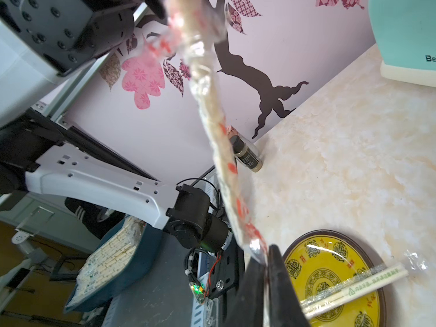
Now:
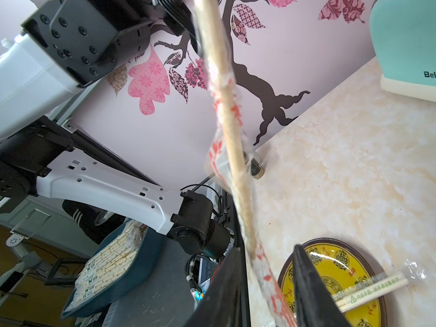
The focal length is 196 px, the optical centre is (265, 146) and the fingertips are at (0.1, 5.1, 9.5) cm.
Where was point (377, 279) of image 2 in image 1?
[376, 270]
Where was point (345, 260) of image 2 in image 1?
[343, 252]
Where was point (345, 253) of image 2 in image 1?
[344, 245]
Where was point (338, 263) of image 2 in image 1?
[336, 255]
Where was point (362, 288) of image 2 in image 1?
[360, 279]
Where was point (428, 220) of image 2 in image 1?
[430, 210]
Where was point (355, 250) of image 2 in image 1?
[354, 241]
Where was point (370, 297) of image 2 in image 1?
[368, 289]
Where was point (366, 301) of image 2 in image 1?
[365, 293]
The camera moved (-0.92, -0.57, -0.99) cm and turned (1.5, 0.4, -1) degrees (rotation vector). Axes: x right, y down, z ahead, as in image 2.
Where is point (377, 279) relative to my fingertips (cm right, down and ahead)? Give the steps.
Match in image 1: (376, 270)
Lens distortion: small
With the camera's turn undone = (376, 270) rotated by (-1.5, -0.4, 1) degrees = (374, 279)
Parallax in x = 374 - 377 = -3 px, too small to triangulate
Depth ≈ 23.7 cm
Right of the camera ≈ 13.6 cm
Down from the camera ≈ 15.0 cm
From the fingertips = (right, down, depth) - fingertips = (13.6, 15.0, 23.7) - (0.1, 5.1, 9.5) = (13.5, 9.9, 14.2) cm
If I closed now, would that point be between the fingertips? no
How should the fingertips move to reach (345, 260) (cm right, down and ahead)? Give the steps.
Match in image 1: (343, 252)
Lens distortion: small
With the camera's turn undone = (343, 252) rotated by (-1.5, -0.4, 1) degrees = (341, 260)
Parallax in x = 341 - 345 = -4 px, too small to triangulate
Depth ≈ 27.9 cm
Right of the camera ≈ 11.4 cm
Down from the camera ≈ 15.2 cm
From the fingertips = (right, down, depth) - fingertips = (11.4, 15.2, 27.9) - (0.1, 5.1, 9.5) = (11.3, 10.1, 18.4) cm
If I closed now, would that point be between the fingertips? no
